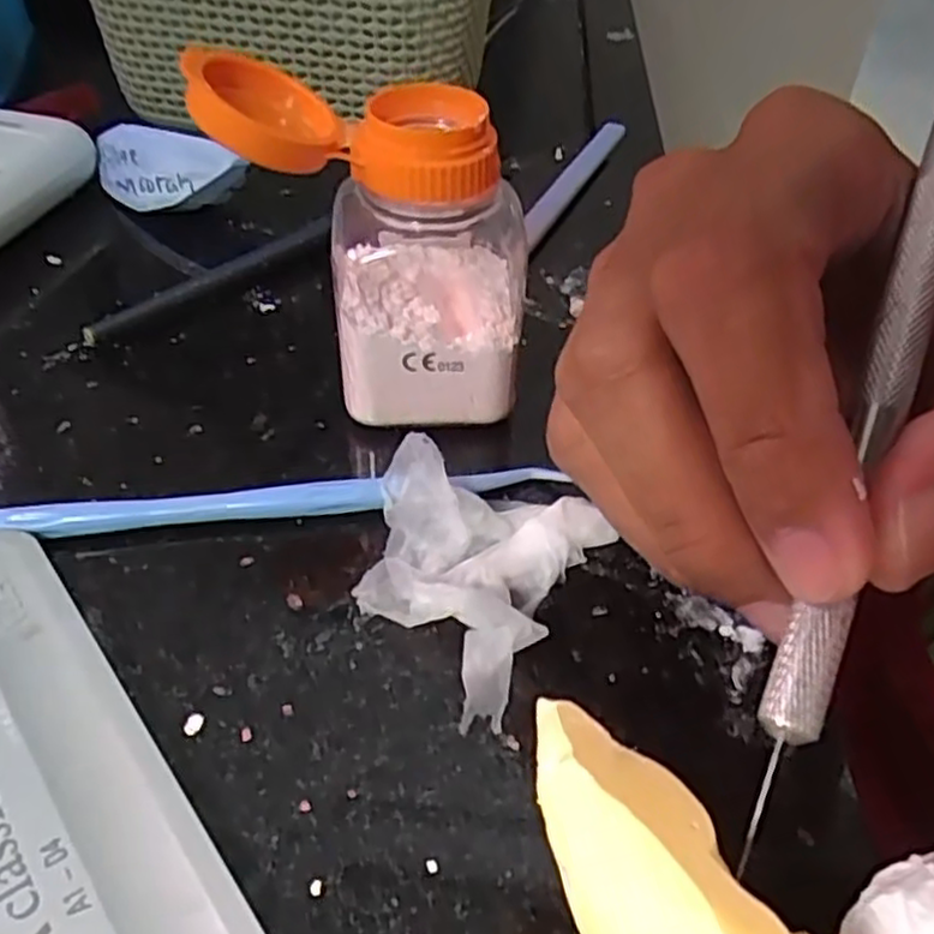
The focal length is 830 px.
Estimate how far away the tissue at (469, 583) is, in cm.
16.4
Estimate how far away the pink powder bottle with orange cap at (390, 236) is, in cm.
18.3
